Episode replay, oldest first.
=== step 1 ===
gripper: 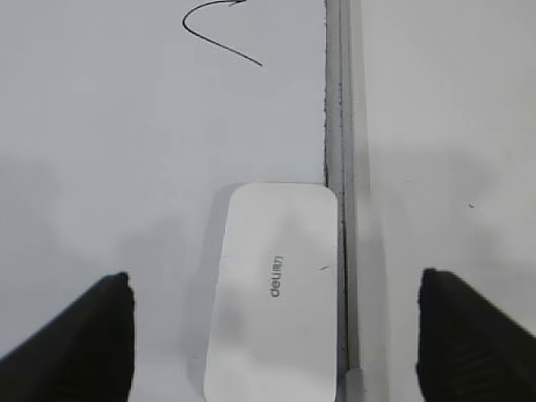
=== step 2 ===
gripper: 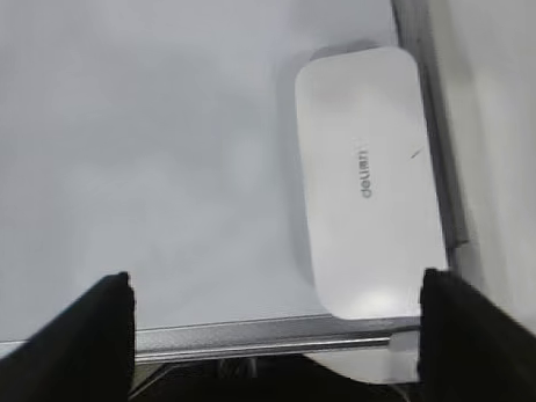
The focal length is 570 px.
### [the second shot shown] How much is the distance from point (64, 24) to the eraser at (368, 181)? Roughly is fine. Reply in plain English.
Straight line: 0.22 m.

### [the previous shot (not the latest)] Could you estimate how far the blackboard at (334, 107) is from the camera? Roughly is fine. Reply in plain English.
Maybe 0.40 m.

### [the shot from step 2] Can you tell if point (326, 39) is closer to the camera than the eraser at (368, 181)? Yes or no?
No

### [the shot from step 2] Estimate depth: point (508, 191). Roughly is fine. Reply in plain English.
Maybe 0.29 m.

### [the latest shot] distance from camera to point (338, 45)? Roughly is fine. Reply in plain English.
The depth is 0.31 m.

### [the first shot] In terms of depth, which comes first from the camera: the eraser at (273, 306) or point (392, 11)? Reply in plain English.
The eraser at (273, 306) is the nearer one.

